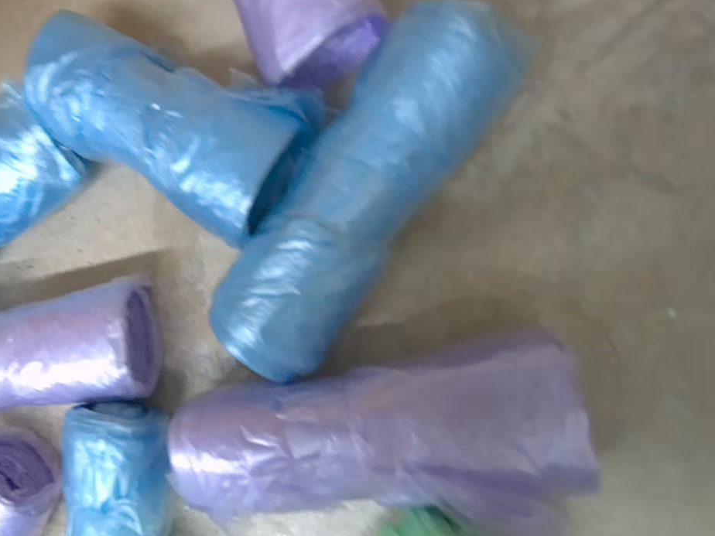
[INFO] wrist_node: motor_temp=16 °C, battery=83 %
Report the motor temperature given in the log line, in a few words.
16 °C
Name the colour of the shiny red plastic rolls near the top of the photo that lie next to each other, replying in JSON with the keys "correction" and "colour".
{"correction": "There are no red rolls; the shiny rolls lying next to each other near the top are blue and purple.", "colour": "blue and purple"}
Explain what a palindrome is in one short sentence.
A palindrome is a word or phrase that reads the same forwards and backwards.
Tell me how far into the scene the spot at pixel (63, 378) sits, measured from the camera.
Approximately 15.8 centimeters
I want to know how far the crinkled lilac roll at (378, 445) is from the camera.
Approximately 13.9 centimeters
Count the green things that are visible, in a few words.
One green thing
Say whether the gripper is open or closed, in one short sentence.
The gripper can't be seen in this photo, so I can't tell whether it is open or closed.
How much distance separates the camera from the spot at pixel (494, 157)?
Approximately 17.0 centimeters
